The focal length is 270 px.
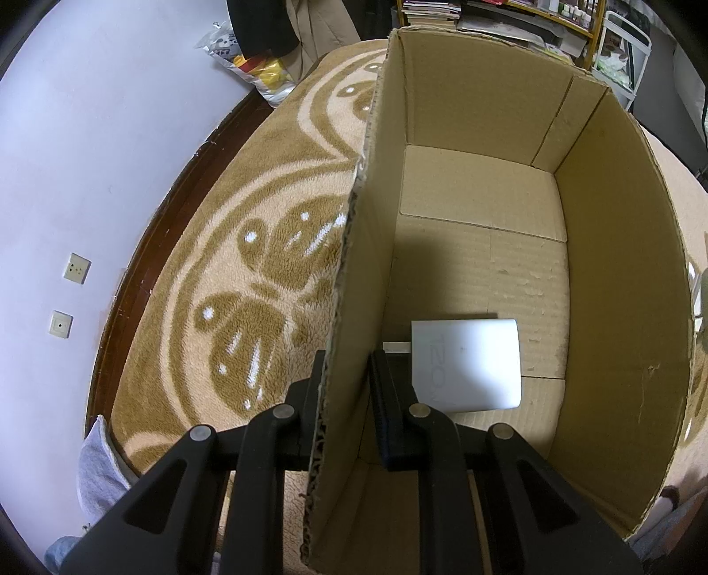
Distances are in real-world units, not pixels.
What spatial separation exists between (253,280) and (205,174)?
96.3 cm

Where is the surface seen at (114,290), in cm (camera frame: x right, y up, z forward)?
(-86.5, -0.5, 73.1)

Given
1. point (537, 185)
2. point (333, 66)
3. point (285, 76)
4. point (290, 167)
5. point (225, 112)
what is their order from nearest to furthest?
point (537, 185)
point (290, 167)
point (333, 66)
point (285, 76)
point (225, 112)

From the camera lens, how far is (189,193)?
88.2 cm

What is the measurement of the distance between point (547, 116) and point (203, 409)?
1.150 feet

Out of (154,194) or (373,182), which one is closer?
(373,182)

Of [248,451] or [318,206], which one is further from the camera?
[318,206]

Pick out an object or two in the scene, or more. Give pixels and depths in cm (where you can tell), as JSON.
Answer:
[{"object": "white rectangular charger", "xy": [465, 363], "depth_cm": 12.6}, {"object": "open cardboard box", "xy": [620, 310]}]

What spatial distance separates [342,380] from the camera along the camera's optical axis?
0.08 meters

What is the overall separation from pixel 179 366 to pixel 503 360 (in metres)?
0.25

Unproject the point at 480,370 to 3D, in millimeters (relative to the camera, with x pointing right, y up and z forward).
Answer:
(66, -41, 123)

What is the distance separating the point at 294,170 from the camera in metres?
0.24

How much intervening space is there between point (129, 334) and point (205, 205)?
927 millimetres

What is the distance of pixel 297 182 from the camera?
0.24 m

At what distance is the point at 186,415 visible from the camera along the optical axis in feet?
0.64

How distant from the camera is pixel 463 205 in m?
0.18

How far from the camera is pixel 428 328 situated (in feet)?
0.45

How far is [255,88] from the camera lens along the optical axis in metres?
0.90
